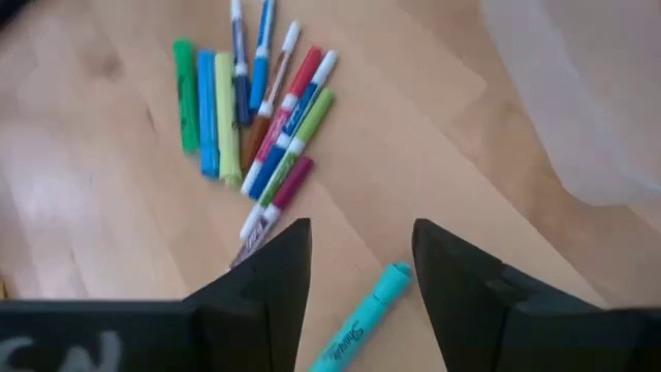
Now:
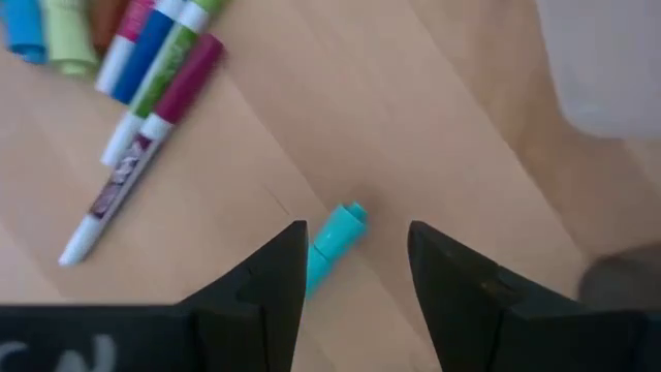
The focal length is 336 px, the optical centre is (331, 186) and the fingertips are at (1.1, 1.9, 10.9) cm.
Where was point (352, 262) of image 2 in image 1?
[403, 309]
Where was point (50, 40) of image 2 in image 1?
[220, 167]
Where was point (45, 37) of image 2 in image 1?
[219, 165]
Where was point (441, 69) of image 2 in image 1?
[462, 164]
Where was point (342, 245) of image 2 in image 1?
[393, 293]
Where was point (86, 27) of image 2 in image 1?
[237, 158]
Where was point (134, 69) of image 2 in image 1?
[262, 179]
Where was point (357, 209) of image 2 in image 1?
[404, 266]
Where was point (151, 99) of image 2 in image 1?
[270, 195]
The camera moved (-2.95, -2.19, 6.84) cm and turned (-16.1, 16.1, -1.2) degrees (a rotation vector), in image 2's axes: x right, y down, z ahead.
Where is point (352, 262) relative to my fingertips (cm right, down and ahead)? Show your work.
In image 1: (403, 309)
Lens distortion: small
Without the rotation = (403, 309) rotated by (16.1, -16.1, 1.2) degrees = (304, 208)
Parallax in y = 208 − 262 = -54 px
Pixels from centre = 208 − 186 = 22 px
Depth = (focal length × move down − pixels from centre × move ahead) ÷ parallax = (336 × (-2.19) − 22 × 6.84) ÷ (-54) = (-735.84 − 150.48) ÷ (-54) = -886.32 ÷ (-54) = 16.4 cm
Right of the camera = (x − centre x) × depth ÷ focal length = (352 − 331) × 16.4 ÷ 336 = 1.0 cm
Down from the camera = (y − centre y) × depth ÷ focal length = (262 − 186) × 16.4 ÷ 336 = 3.7 cm
From the fingertips = (right, down, depth) − fingertips = (1.0, 3.7, 16.4) − (1.1, 1.9, 10.9) = (-0.1, 1.8, 5.5) cm
Between the fingers? no
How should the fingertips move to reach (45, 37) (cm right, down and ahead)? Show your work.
In image 1: (219, 165)
Lens distortion: small
Without the rotation = (219, 165) rotated by (16.1, -16.1, 1.2) degrees = (88, 49)
Parallax in x = 88 − 45 = 43 px
Pixels from centre = 88 − 331 = -243 px
Depth = (focal length × move right − pixels from centre × move ahead) ÷ parallax = (336 × (-2.95) − (-243) × 6.84) ÷ 43 = (-991.2 − (-1662.12)) ÷ 43 = 670.92 ÷ 43 = 15.6 cm
Right of the camera = (x − centre x) × depth ÷ focal length = (45 − 331) × 15.6 ÷ 336 = -13.3 cm
Down from the camera = (y − centre y) × depth ÷ focal length = (37 − 186) × 15.6 ÷ 336 = -6.9 cm
From the fingertips = (right, down, depth) − fingertips = (-13.3, -6.9, 15.6) − (1.1, 1.9, 10.9) = (-14.4, -8.8, 4.7) cm
Between the fingers? no
